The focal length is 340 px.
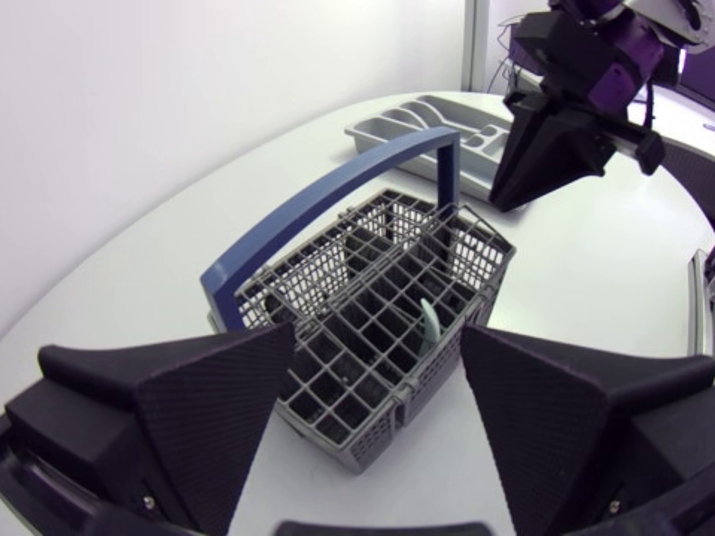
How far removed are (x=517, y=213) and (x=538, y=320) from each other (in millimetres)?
201

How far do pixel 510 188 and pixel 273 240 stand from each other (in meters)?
0.16

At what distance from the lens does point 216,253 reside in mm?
472

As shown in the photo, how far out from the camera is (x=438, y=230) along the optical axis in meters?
0.28

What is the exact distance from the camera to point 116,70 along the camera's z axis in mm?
400

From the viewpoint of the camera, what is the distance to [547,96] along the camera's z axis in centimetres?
19.7

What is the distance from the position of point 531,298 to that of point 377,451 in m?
0.25

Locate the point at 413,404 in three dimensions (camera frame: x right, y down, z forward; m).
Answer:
(0.041, 0.105, 0.242)

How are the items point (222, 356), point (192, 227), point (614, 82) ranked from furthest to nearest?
1. point (192, 227)
2. point (614, 82)
3. point (222, 356)

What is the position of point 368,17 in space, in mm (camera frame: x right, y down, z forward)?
(18, -695, 751)

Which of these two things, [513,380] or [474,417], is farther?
[474,417]

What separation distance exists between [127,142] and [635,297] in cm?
86.0

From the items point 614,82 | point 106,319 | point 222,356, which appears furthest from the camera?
point 106,319

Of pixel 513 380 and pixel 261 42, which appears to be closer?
pixel 513 380

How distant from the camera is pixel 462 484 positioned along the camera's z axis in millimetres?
240

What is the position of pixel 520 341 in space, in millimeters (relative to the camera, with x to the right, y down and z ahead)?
(38, 18, 73)

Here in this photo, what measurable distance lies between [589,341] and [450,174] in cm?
25.4

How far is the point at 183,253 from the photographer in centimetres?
48.0

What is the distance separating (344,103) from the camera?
867 millimetres

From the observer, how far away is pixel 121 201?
0.53 m

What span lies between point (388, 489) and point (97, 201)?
25.37 inches

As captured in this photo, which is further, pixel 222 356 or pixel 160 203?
pixel 160 203

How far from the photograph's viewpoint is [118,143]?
1.558ft
